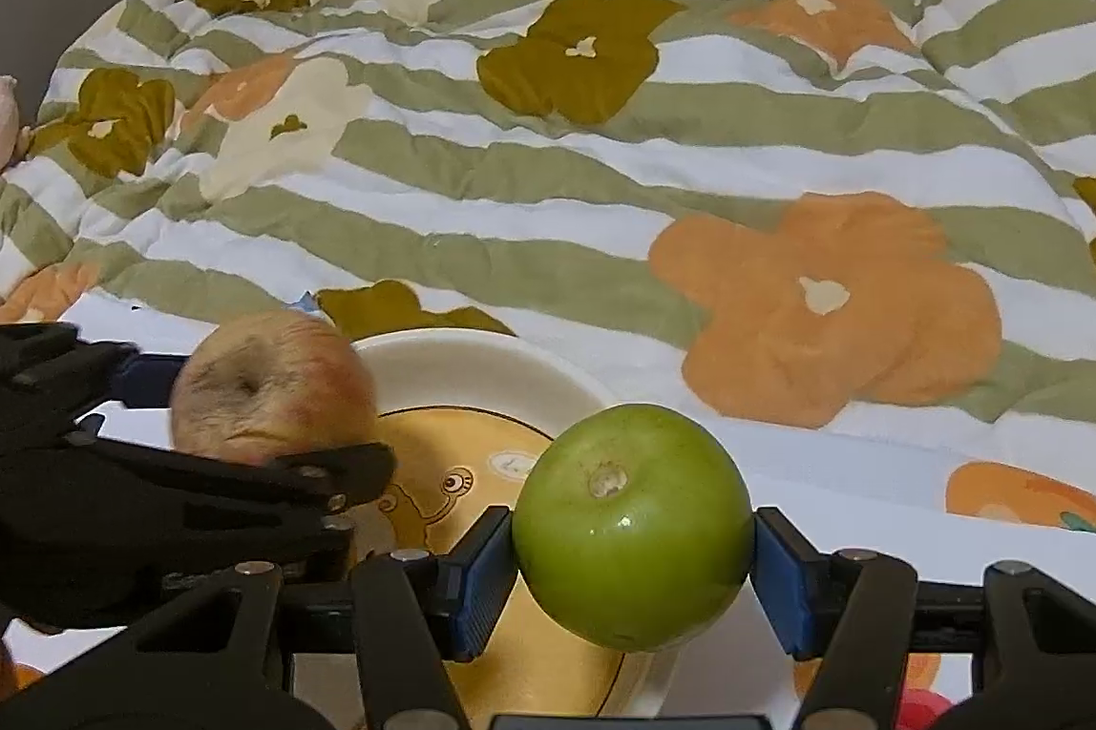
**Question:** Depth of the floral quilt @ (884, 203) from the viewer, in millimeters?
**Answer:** 586mm from the camera.

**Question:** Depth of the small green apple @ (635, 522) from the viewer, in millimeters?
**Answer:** 122mm from the camera.

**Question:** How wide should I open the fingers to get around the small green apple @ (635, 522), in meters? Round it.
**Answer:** roughly 0.05m

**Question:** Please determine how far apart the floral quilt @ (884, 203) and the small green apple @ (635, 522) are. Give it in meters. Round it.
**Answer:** That's roughly 0.54m.

